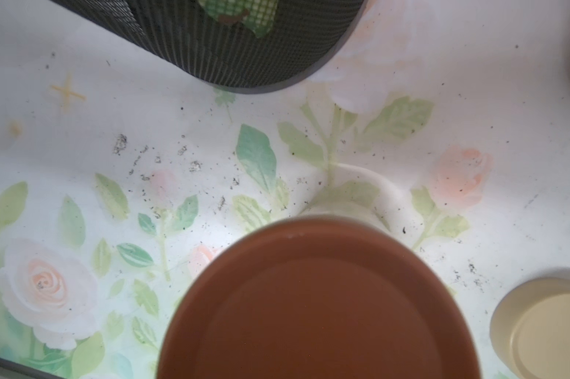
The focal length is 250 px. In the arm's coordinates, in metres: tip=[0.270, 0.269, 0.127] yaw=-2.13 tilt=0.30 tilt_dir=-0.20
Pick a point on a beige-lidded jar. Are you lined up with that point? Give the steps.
Beige-lidded jar: at (556, 331)
Going straight down, the gripper lands at: (333, 253)
Offset right in the image ≈ 0.172 m
Offset up in the image ≈ -0.045 m
Image right, in the arm's axes = (cos(yaw), sin(yaw)) = (cos(-2.13), sin(-2.13)) = (-0.531, -0.848)
Image up, in the arm's axes = (-sin(yaw), cos(yaw)) = (0.848, -0.531)
Move = offset right × image right + offset up × image up = 0.172 × (-0.531, -0.848) + (-0.045) × (0.848, -0.531) = (-0.129, -0.122) m
New position = tip + move = (0.270, 0.269) + (-0.129, -0.122) = (0.141, 0.147) m
Distance to move = √((-0.129)² + (-0.122)²) = 0.178 m
Lined up (within 0.02 m)? 0.178 ≥ 0.02, so no
